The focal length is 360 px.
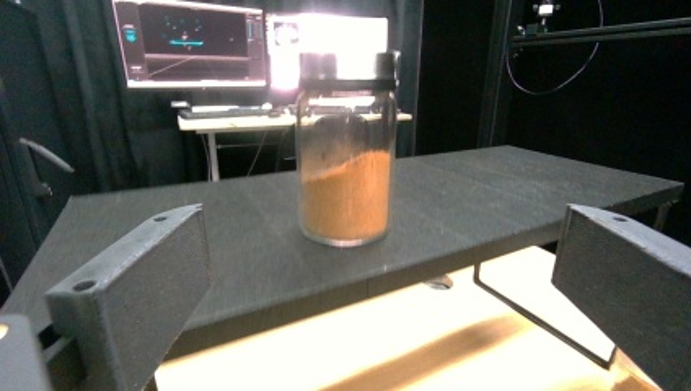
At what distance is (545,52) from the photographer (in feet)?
3.890

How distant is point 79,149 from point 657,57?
2.395 meters

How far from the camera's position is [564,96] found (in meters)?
1.147

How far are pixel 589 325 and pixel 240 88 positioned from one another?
6.852 ft

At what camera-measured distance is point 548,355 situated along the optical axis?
0.346m

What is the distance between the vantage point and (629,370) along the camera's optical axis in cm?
32.4

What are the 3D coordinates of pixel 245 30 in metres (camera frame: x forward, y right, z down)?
(2.069, -0.590, -0.976)

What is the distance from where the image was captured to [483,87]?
132.9 centimetres

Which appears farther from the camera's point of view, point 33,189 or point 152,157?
point 152,157

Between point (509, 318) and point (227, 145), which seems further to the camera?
point (227, 145)

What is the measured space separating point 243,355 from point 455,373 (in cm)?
20.0

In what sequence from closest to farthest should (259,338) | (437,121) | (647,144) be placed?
(259,338)
(647,144)
(437,121)

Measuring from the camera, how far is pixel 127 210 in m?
0.281

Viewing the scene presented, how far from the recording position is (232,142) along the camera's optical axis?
184.8 cm

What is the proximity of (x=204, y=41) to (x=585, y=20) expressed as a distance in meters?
1.793

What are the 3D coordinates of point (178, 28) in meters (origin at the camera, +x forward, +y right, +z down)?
(1.880, -0.895, -0.898)

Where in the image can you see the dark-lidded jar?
[347,152]

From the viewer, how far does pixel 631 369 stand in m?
0.325
